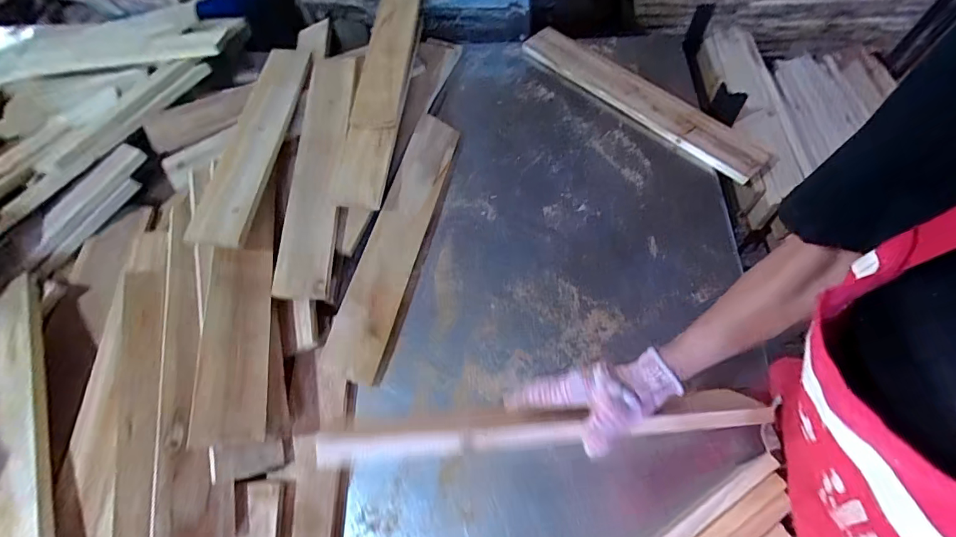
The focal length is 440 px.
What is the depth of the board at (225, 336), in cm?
58.5
